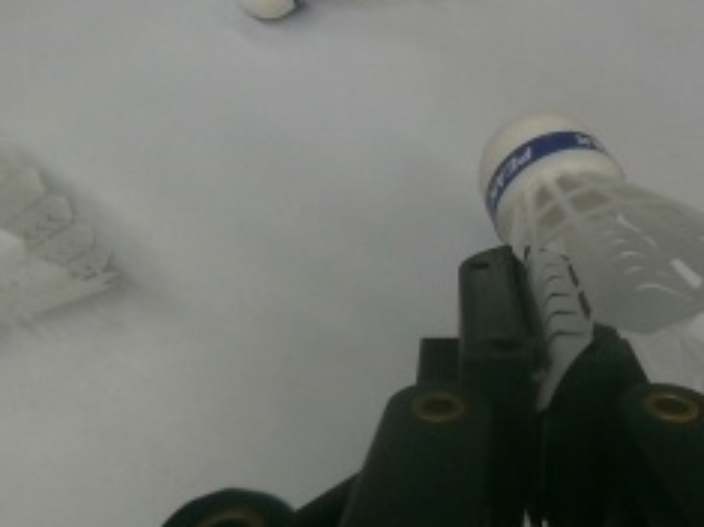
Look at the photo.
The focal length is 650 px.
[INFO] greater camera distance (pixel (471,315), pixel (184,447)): pixel (184,447)
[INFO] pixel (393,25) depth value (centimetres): 26.9
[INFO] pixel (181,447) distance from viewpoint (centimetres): 20.0
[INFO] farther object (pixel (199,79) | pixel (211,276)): pixel (199,79)
